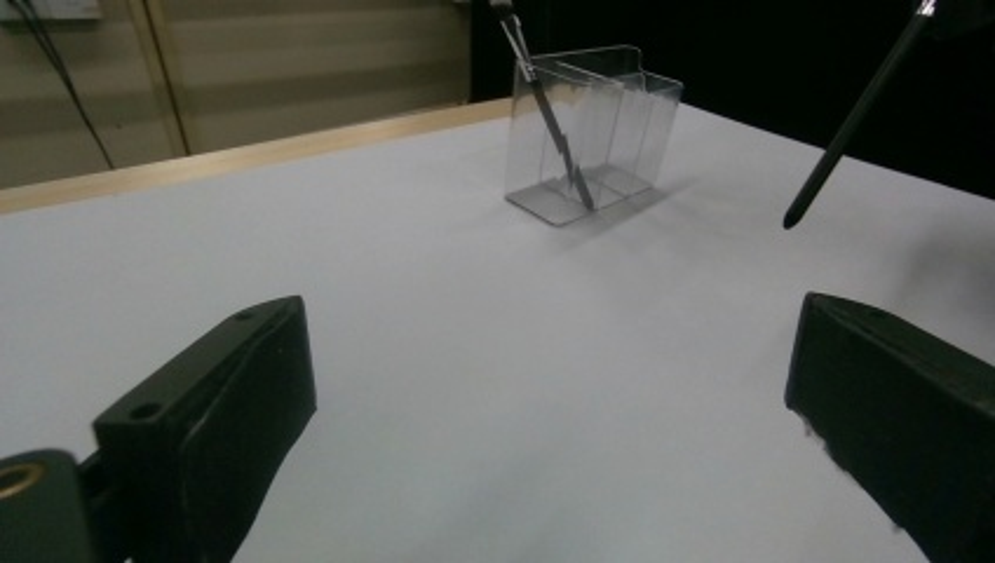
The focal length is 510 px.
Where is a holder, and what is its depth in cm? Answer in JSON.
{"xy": [613, 102], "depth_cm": 32.3}
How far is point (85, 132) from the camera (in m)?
1.143
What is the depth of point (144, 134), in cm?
122.8
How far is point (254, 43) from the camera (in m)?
1.294
